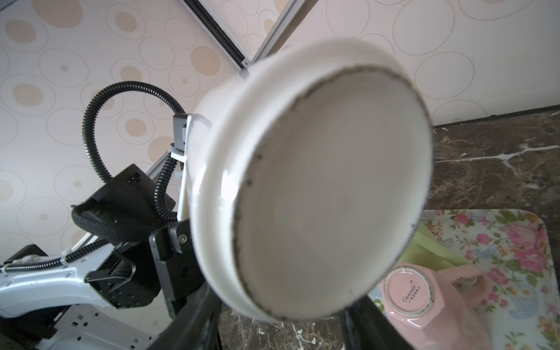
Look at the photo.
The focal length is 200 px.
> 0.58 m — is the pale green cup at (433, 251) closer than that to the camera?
Yes
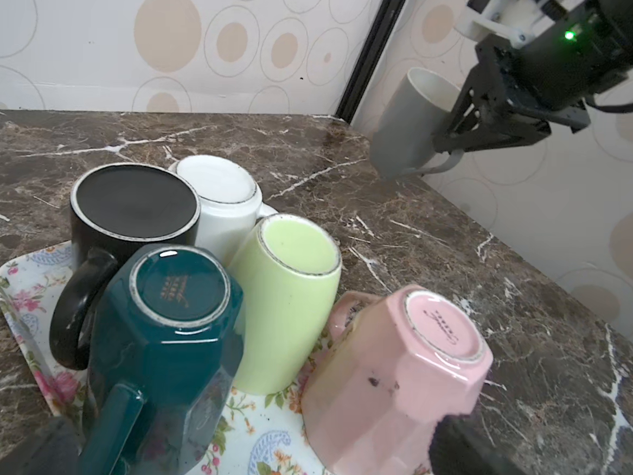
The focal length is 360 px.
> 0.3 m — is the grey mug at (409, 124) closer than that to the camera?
No
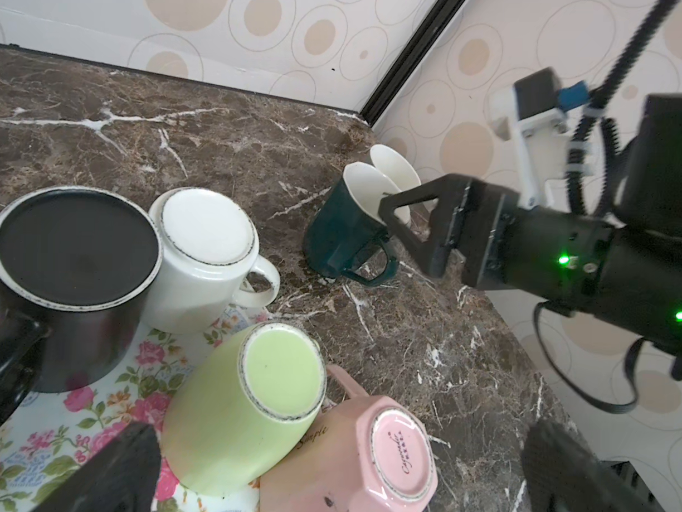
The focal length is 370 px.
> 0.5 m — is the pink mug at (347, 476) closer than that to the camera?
Yes
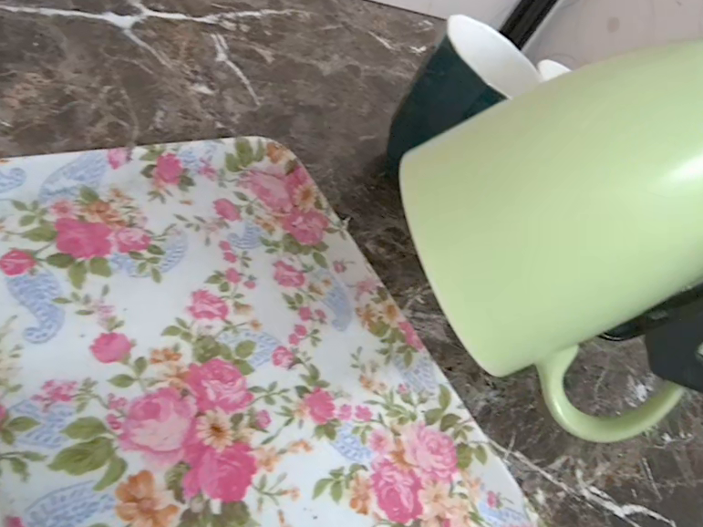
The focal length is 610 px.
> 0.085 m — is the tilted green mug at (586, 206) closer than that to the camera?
No
